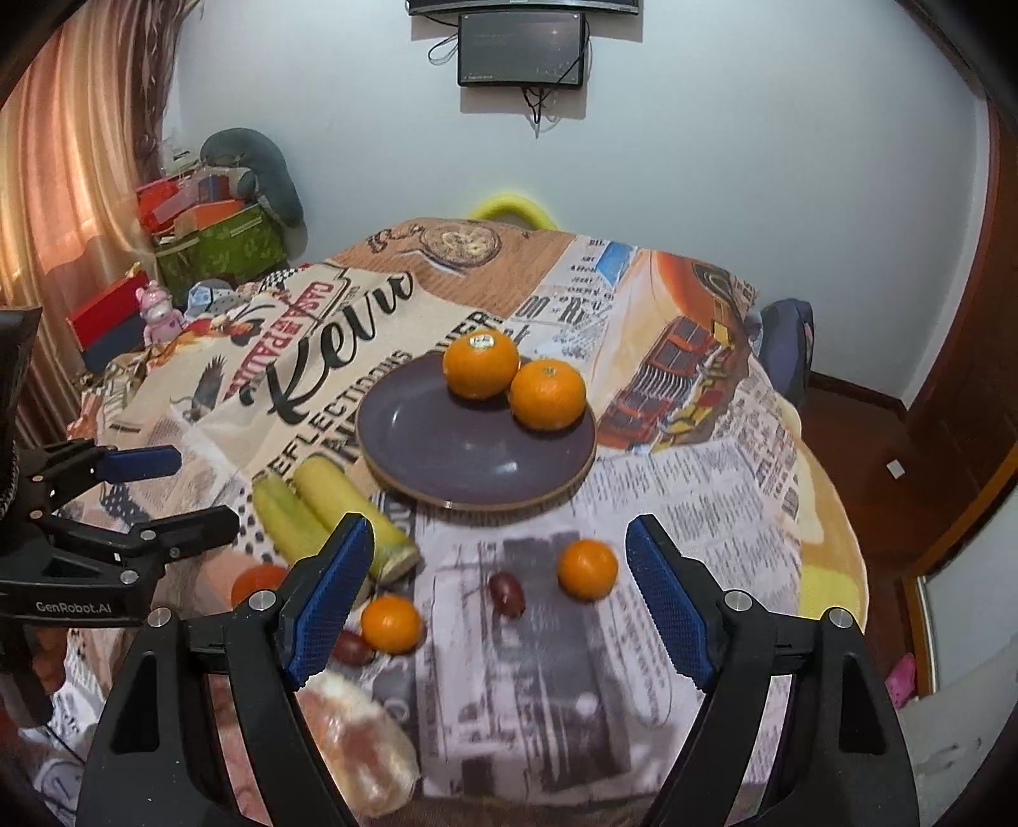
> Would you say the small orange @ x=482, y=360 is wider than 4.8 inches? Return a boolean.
false
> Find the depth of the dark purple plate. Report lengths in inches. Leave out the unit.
12
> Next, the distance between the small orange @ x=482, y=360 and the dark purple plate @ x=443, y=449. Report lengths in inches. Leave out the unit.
3
